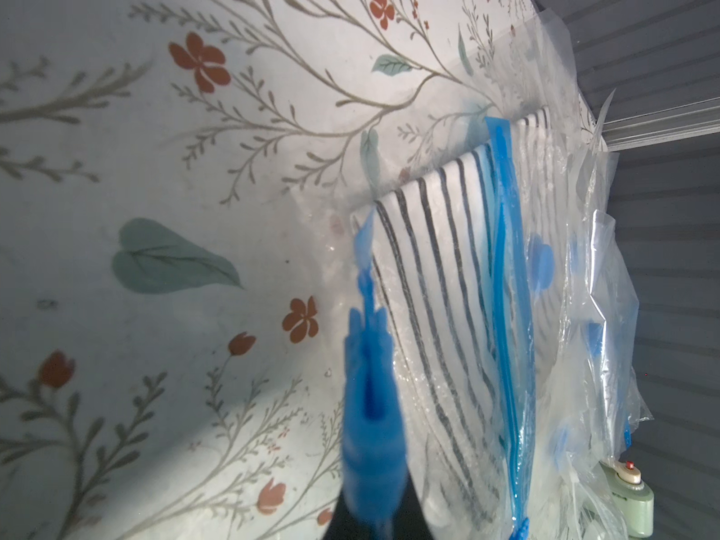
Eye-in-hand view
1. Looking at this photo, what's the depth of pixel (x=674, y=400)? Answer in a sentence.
In this image, the depth of pixel (x=674, y=400) is roughly 464 mm.
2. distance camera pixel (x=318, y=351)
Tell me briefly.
Pixel (x=318, y=351) appears at a camera distance of 121 mm.
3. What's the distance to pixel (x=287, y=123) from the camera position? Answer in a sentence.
The distance between the camera and pixel (x=287, y=123) comes out to 107 mm.
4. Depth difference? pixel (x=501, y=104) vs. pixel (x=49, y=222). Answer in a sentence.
Pixel (x=501, y=104) is more remote from the camera than pixel (x=49, y=222) by 146 mm.
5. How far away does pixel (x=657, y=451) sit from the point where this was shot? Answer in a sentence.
From where the picture was taken, pixel (x=657, y=451) is about 478 mm away.
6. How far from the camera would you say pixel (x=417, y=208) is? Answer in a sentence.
Relative to the camera, pixel (x=417, y=208) sits at a depth of 149 mm.
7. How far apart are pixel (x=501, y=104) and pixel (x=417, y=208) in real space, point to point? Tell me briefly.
As the crow flies, pixel (x=501, y=104) to pixel (x=417, y=208) is 132 mm.
